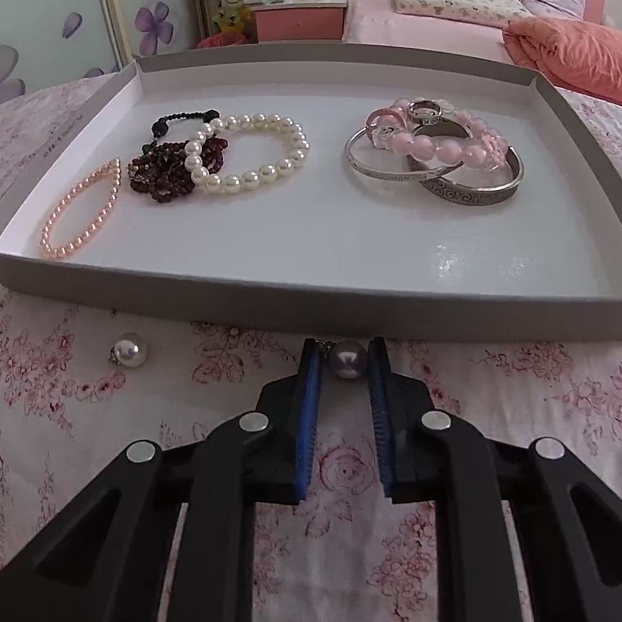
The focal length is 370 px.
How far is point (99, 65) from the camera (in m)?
1.05
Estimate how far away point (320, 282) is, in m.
0.15
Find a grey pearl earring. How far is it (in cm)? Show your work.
Location: (349, 358)
Endpoints: (347, 339), (347, 379)
Size in the image = 379 - 339 = 40 px
Physical size ≈ 1.4 cm
Distance = focal length · physical size / size in the image = 370 · 1.4 / 40 = 12.9 cm
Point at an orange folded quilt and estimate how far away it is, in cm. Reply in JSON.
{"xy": [611, 62], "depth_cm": 74.4}
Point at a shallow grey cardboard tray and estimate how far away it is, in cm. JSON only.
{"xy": [322, 303], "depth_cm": 11.0}
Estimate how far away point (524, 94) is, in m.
0.24
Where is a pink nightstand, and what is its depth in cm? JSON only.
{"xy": [301, 17], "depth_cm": 151.4}
